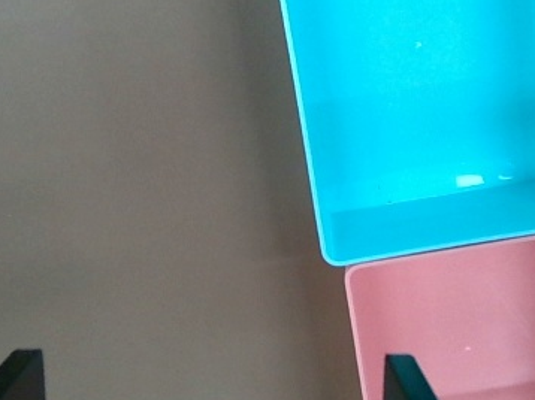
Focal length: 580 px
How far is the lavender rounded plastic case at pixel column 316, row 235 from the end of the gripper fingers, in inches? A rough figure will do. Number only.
No lavender rounded plastic case in this image

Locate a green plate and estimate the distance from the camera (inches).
Not found

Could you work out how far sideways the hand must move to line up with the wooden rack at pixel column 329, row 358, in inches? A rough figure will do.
Not visible

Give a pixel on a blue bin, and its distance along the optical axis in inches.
column 434, row 20, 21 inches

